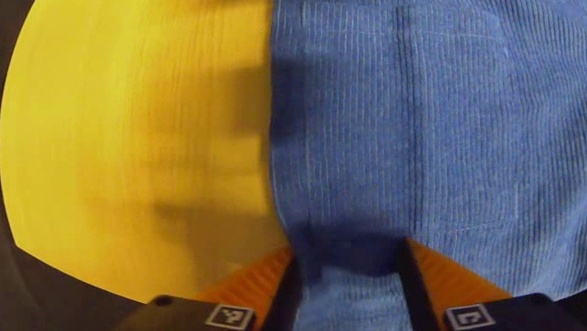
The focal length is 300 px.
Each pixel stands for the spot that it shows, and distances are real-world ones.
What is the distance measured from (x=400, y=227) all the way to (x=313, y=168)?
0.174 feet

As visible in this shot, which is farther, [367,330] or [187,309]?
[367,330]

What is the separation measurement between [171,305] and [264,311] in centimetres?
3.3

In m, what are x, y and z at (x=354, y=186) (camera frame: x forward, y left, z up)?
(0.131, -0.028, -0.011)

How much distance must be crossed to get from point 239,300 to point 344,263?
0.06 meters

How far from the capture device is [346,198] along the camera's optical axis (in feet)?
0.43

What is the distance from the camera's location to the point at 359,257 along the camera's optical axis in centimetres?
13.5

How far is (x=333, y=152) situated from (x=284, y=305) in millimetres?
78

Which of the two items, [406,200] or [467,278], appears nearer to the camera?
[467,278]

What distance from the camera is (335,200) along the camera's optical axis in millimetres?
132

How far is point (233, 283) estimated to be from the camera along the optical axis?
109 mm

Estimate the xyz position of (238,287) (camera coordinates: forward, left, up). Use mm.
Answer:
(106, 24, -55)

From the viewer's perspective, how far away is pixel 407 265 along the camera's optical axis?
115mm

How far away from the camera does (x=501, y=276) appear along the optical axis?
124 millimetres

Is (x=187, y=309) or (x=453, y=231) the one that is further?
(x=453, y=231)

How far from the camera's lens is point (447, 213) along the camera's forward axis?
12.7 centimetres

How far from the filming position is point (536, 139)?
116 mm
